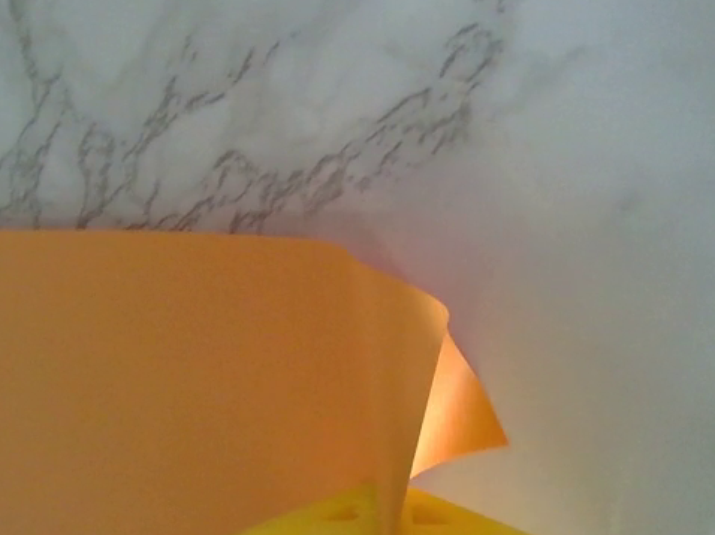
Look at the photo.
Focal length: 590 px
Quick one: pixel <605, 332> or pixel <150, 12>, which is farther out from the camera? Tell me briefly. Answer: Pixel <150, 12>.
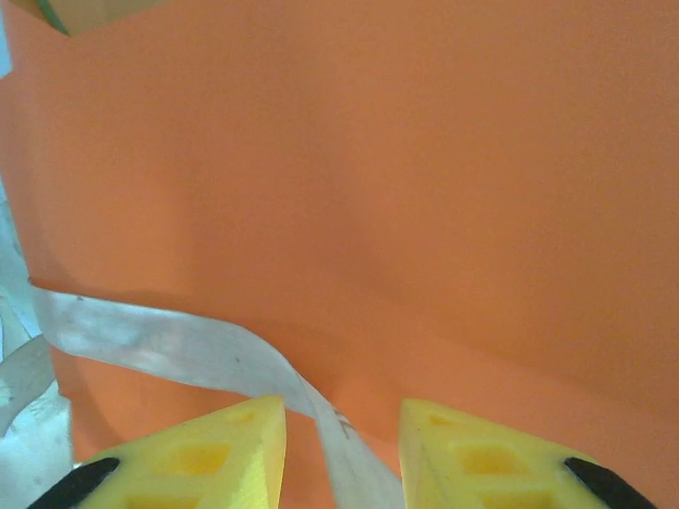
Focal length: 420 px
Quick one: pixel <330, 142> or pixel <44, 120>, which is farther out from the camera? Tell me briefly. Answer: Pixel <44, 120>.
